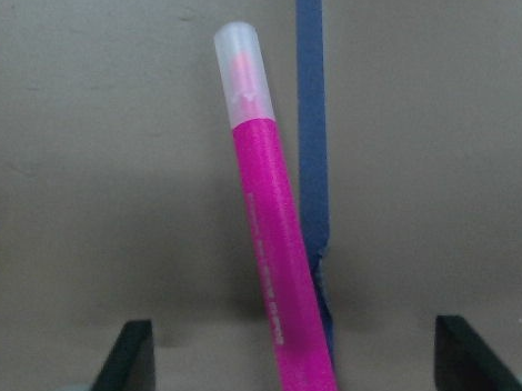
Prompt: camera to the pink pen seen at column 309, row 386 distance pls
Use cm. Number only.
Response: 15.0

Prompt: Estimate the sideways and vertical offset of the pink pen from the gripper's line of sight. Use cm. Number only. Positive means right and up.
Response: +0.5, -1.0

